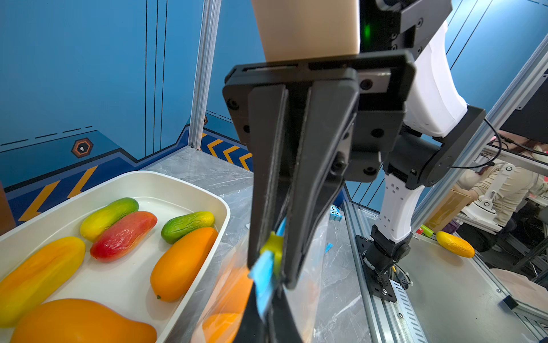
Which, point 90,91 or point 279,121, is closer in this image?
point 279,121

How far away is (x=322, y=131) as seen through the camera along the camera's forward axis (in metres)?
0.083

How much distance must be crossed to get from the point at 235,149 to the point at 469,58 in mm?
867

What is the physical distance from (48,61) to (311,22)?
497 mm

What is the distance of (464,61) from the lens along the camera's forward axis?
599 mm

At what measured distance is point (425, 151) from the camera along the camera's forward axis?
1.060ft

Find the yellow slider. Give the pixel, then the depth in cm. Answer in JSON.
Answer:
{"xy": [274, 246], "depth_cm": 7.9}

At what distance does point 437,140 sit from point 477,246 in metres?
1.387

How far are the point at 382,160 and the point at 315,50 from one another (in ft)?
0.252

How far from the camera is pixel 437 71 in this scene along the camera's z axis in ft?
0.772

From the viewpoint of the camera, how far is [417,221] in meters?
0.714

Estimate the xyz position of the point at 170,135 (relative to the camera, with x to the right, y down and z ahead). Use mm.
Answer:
(-382, -119, 749)

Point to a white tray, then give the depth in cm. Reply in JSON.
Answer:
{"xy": [207, 201], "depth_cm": 50.2}

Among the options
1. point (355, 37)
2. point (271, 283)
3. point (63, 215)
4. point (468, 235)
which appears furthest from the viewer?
point (468, 235)

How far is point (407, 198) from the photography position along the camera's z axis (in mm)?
385

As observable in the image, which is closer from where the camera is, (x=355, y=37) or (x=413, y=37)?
(x=355, y=37)

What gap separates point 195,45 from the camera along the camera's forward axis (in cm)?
70.2

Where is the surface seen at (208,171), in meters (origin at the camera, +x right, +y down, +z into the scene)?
(-0.228, 0.012, 0.729)

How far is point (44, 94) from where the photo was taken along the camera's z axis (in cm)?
35.2
